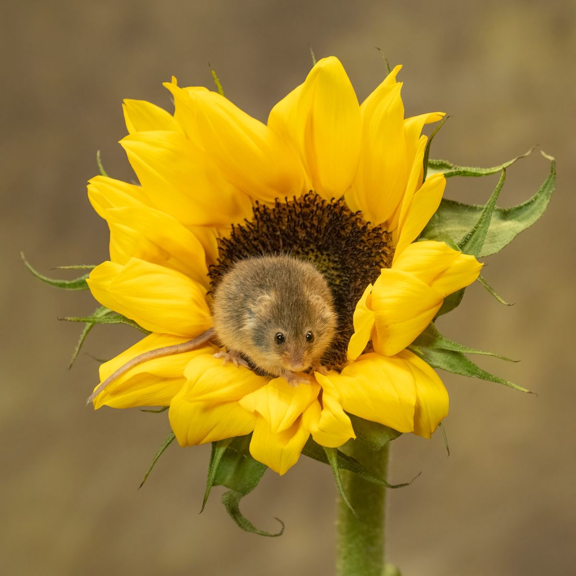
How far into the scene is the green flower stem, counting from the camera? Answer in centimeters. Roughly 34.6 cm.
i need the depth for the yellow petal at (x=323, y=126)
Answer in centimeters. Roughly 33.0 cm.
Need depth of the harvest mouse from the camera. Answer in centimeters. Roughly 32.8 cm.
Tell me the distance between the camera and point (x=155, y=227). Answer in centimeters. Roughly 33.3 cm.
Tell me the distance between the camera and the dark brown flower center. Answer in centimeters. Roughly 36.1 cm.
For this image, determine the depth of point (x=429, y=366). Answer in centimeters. Roughly 30.5 cm.
